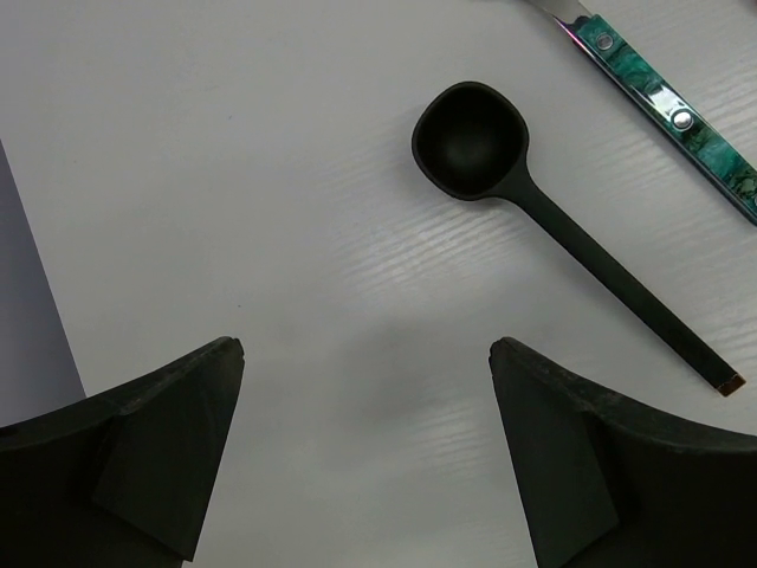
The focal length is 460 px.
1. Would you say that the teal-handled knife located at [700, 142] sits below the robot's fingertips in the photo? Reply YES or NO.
NO
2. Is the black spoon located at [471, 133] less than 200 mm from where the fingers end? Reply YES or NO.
YES
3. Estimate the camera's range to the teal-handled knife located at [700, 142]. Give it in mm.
190 mm
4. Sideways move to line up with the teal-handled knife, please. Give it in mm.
139 mm to the right
